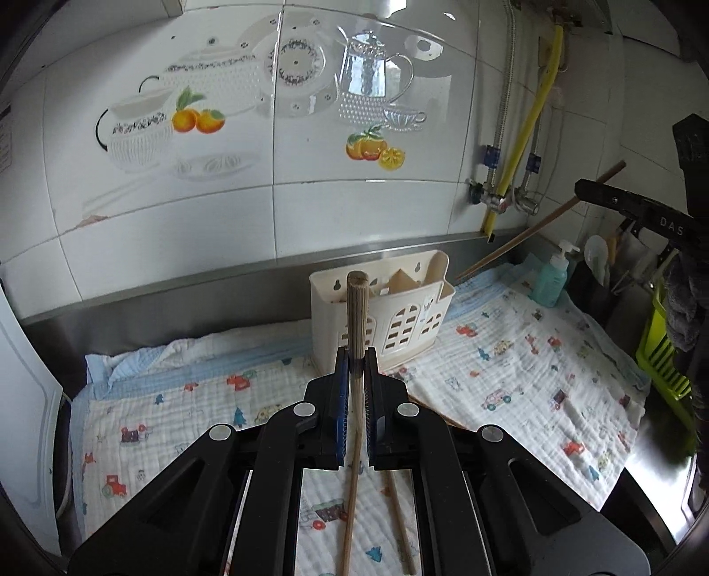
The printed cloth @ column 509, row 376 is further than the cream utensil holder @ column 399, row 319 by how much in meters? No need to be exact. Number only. 0.05
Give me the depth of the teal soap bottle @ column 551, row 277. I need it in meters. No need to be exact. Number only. 0.50
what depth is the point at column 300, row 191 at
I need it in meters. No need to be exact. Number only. 0.34
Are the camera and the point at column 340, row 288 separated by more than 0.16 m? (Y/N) Y
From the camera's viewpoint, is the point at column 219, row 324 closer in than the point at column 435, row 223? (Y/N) Y
